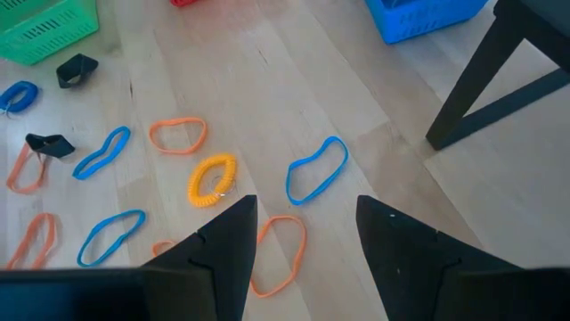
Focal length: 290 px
which is deeper the spot at 318,267 or the spot at 238,111 Answer: spot at 238,111
the depth at the spot at 497,102 (inches)? Round it. Number only. Answer: 10
What's the straight distance from the spot at 545,152 over to the spot at 497,102 (inches)? Round it. Number only. Answer: 2
What's the straight distance from the spot at 238,111 over to the spot at 466,17 (inches)? Round it. Number only. Answer: 10
Which is closest to the camera between the spot at 466,17 and the spot at 545,152? Answer: spot at 545,152
Judging by depth only, is the spot at 32,20 nearer to the viewer than the spot at 404,278? (Y/N) Answer: N.
dist the spot at 32,20 to the spot at 404,278 (inches)? Round it. Number only. Answer: 20
